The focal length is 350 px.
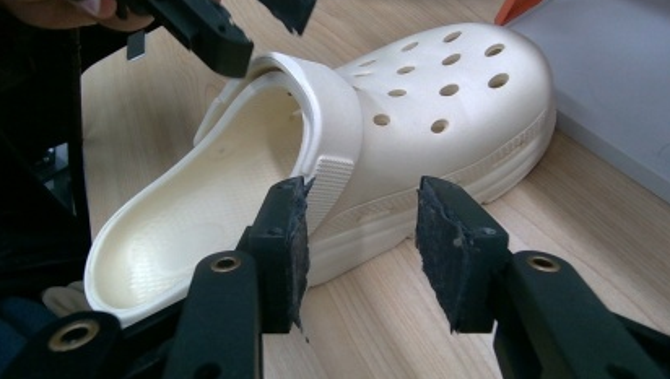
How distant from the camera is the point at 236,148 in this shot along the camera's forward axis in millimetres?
180

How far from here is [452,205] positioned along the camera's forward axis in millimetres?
85

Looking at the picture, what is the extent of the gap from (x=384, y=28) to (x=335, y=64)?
53 mm

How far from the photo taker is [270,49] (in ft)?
1.055

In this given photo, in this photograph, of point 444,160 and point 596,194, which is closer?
point 444,160

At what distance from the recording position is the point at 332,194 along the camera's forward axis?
131 mm

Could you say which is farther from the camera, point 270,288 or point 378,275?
point 378,275

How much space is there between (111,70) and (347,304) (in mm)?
367

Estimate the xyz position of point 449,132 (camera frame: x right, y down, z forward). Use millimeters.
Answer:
(50, -25, 154)

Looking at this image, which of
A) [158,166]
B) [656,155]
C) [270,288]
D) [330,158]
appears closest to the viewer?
[270,288]

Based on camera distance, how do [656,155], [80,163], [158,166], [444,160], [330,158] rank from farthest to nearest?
[80,163] > [158,166] > [656,155] > [444,160] > [330,158]

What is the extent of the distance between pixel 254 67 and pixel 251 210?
69 mm

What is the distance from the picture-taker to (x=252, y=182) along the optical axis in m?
0.182

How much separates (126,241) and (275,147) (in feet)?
0.286

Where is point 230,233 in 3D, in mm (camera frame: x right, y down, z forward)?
(-51, 22, 174)

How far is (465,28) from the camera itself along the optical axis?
180 mm

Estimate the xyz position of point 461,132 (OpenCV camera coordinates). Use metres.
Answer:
(0.055, -0.025, 0.155)

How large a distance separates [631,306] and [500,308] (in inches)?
5.16

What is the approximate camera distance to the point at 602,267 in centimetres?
16.7

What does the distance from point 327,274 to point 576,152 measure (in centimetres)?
15.6

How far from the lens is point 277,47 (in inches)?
12.60

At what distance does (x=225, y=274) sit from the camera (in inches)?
2.73
